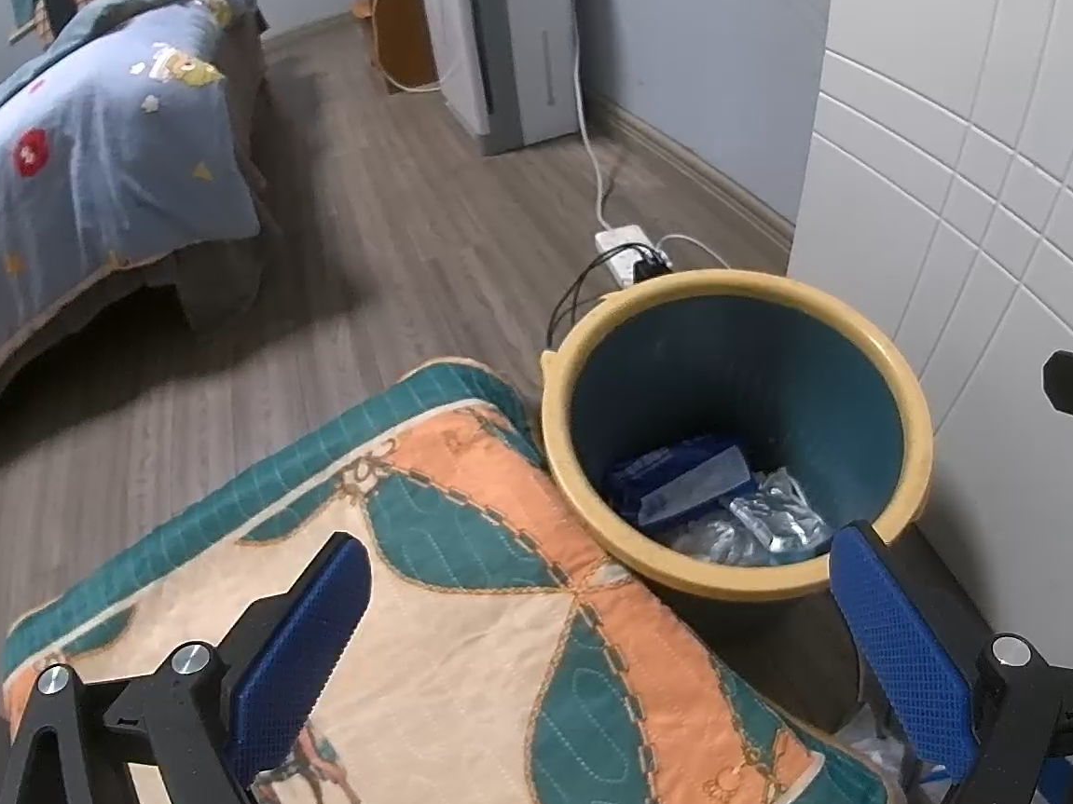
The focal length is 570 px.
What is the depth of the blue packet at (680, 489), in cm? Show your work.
Physical size: about 6.8 cm
Endpoints: (664, 448), (692, 517)
Apparent size = sqrt((692 - 664)^2 + (517 - 448)^2) = 74 px
Depth = focal length * physical size / apparent size = 570 * 6.8 / 74 = 52.4 cm
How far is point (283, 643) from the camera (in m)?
0.072
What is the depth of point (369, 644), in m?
0.287
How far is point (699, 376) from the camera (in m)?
0.495
